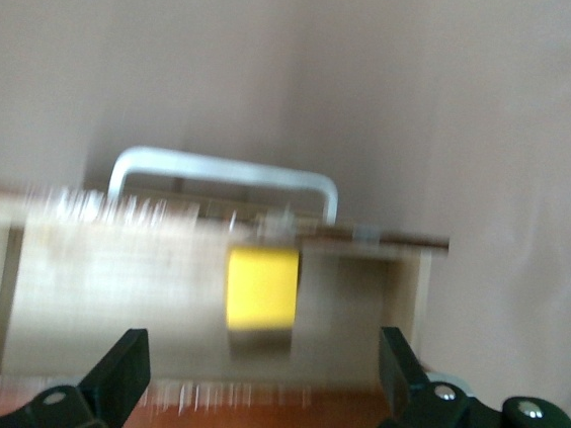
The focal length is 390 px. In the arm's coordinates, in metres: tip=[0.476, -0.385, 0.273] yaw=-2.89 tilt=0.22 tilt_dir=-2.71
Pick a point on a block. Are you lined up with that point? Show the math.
Block: pixel (260, 288)
Spot straight below the gripper: (237, 265)
Error right in the picture ≈ 0.017 m
Error up in the picture ≈ -0.019 m
Picture right, in the arm's axes = (cos(yaw), sin(yaw)) = (cos(-2.89), sin(-2.89)) = (-0.969, -0.249)
Picture up, in the arm's axes = (-sin(yaw), cos(yaw)) = (0.249, -0.969)
Move = error right × picture right + error up × picture up = 0.017 × (-0.969, -0.249) + (-0.019) × (0.249, -0.969) = (-0.021, 0.014) m
New position = tip + move = (0.476, -0.385) + (-0.021, 0.014) = (0.455, -0.371) m
Length of the move = √((-0.021)² + 0.014²) = 0.025 m
Lined up (within 0.02 m)? 0.025 ≥ 0.02, so no
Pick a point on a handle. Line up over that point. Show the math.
Handle: pixel (226, 169)
Spot straight below the gripper: (237, 265)
Error right in the picture ≈ 0.002 m
Error up in the picture ≈ 0.073 m
Picture right, in the arm's axes = (cos(yaw), sin(yaw)) = (cos(-2.89), sin(-2.89)) = (-0.969, -0.249)
Picture up, in the arm's axes = (-sin(yaw), cos(yaw)) = (0.249, -0.969)
Move = error right × picture right + error up × picture up = 0.002 × (-0.969, -0.249) + 0.073 × (0.249, -0.969) = (0.016, -0.071) m
New position = tip + move = (0.476, -0.385) + (0.016, -0.071) = (0.492, -0.456) m
Length of the move = √(0.016² + (-0.071)²) = 0.073 m
Lined up already (within 0.02 m)? 0.073 ≥ 0.02, so no
